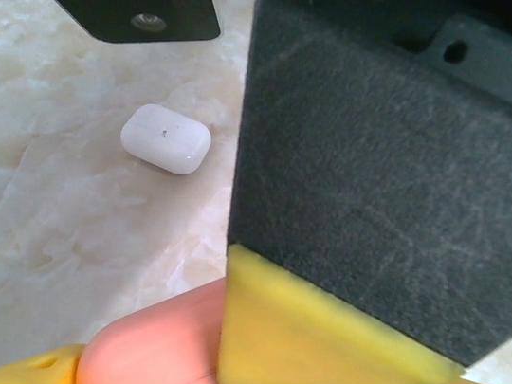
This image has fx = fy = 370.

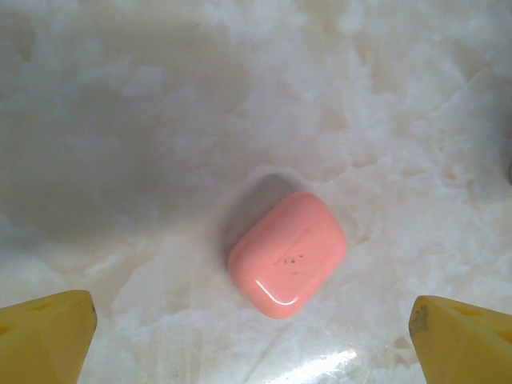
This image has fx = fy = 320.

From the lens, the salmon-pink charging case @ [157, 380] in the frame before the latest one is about 7 centimeters away.
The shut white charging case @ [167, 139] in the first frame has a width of 4 centimeters.
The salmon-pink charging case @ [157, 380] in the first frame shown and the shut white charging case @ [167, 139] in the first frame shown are 20 centimeters apart.
